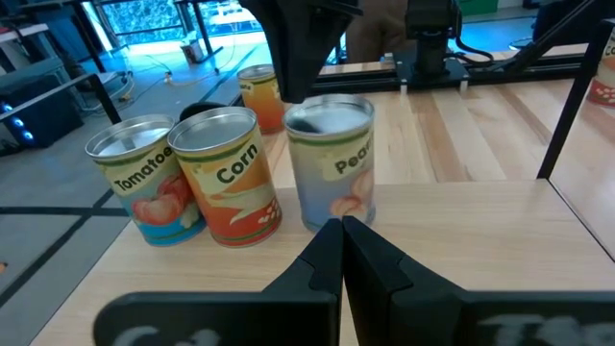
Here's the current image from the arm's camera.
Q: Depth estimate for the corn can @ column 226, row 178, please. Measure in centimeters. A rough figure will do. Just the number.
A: 22
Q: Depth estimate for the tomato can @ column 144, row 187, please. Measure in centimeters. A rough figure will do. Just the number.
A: 24
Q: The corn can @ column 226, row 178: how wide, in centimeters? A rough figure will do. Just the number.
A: 6
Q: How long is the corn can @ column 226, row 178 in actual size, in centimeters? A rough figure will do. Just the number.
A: 12
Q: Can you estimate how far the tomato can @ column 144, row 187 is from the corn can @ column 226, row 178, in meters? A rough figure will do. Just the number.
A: 0.07
